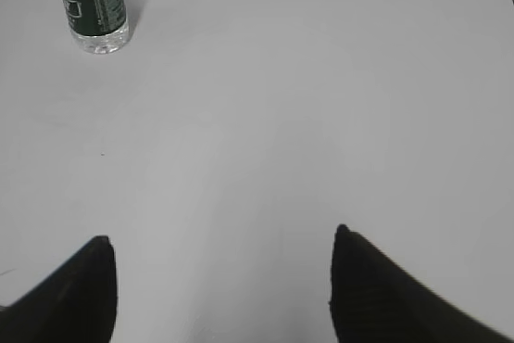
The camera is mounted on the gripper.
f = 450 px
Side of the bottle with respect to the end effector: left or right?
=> left
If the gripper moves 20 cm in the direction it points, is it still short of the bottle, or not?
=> yes
